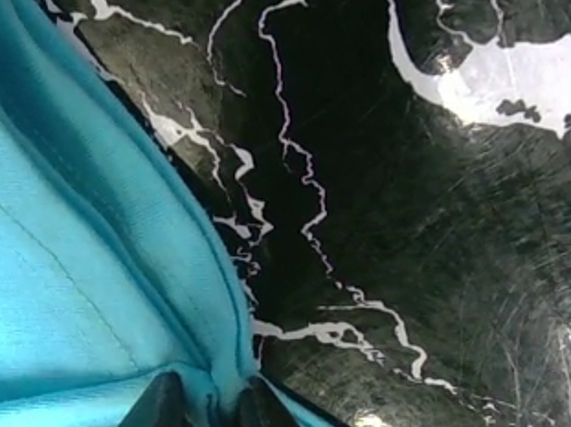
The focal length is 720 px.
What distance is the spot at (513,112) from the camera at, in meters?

0.118 m, roughly.

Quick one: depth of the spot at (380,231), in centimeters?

That's 12.9 cm.

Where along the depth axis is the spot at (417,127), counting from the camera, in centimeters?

About 12.0 cm.

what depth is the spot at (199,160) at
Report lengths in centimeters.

Depth: 12.4 cm.

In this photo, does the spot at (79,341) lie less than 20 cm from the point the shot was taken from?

yes

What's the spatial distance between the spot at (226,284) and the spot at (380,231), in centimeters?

Best guess: 3.0 cm.

